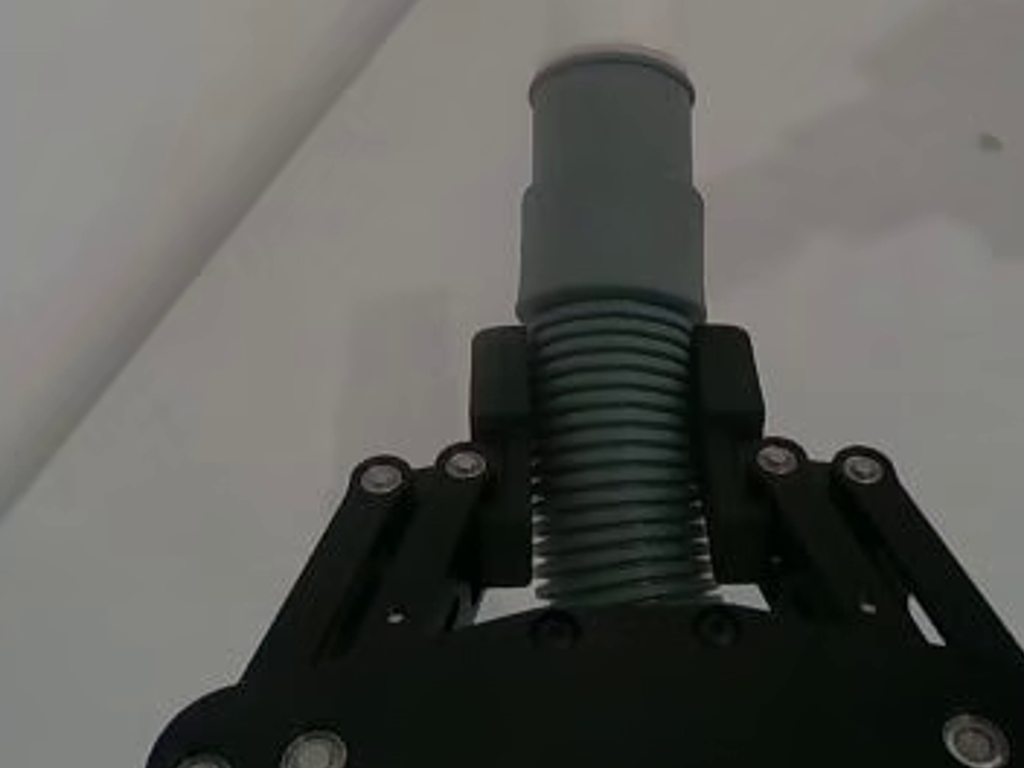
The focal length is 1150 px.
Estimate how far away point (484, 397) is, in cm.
14.9
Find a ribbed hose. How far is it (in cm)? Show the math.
Pixel: (615, 478)
Edge pixels: (543, 454), (689, 449)
Apparent span = √((689 - 543)² + (454 - 449)²) = 146 px
Actual span ≈ 1.9 cm
Depth = focal length × actual span / apparent span = 1150 × 1.9 / 146 = 15.0 cm
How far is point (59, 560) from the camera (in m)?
0.233
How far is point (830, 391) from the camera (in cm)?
23.1
